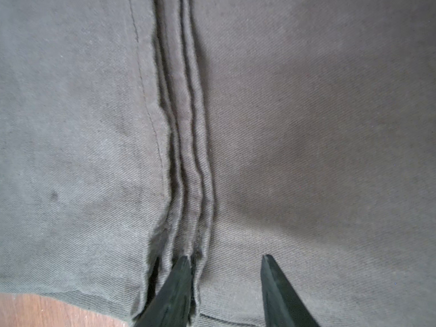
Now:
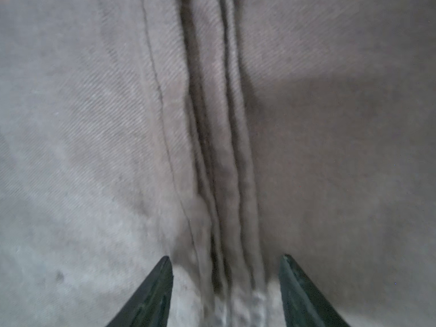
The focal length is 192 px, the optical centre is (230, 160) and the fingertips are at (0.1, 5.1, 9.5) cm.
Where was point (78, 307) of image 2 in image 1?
[67, 219]
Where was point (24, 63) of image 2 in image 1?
[39, 17]
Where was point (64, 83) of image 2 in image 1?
[69, 31]
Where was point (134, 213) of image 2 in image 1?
[116, 132]
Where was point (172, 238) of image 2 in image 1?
[144, 153]
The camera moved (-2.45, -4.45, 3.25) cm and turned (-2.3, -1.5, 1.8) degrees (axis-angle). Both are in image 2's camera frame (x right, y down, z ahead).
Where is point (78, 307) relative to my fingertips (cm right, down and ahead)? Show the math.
Same point in image 1: (67, 219)
Lens distortion: small
Corrected for the turn = (67, 219) rotated by (2.3, 1.5, -1.8) degrees = (79, 214)
Shift in y = 214 − 307 = -93 px
Pixels from centre = 214 − 160 = 54 px
Depth = (focal length × move down − pixels from centre × move ahead) ÷ shift = (192 × (-4.45) − 54 × 3.25) ÷ (-93) = (-854.4 − 175.5) ÷ (-93) = -1029.9 ÷ (-93) = 11.1 cm
Right of the camera ≈ -8.9 cm
Down from the camera ≈ 8.0 cm
From the fingertips = (right, down, depth) − fingertips = (-8.9, 8.0, 11.1) − (0.1, 5.1, 9.5) = (-9.0, 2.9, 1.6) cm
If I closed now, would that point be between the fingertips? no
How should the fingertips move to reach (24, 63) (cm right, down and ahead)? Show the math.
Same point in image 1: (39, 17)
Lens distortion: small, but non-square pixels can throw off triangulation
Estimated depth ≈ 9.6 cm
Right of the camera ≈ -10.4 cm
Down from the camera ≈ -4.5 cm
From the fingertips = (right, down, depth) − fingertips = (-10.4, -4.5, 9.6) − (0.1, 5.1, 9.5) = (-10.5, -9.6, 0.1) cm
If I closed now, would that point be between the fingertips? no
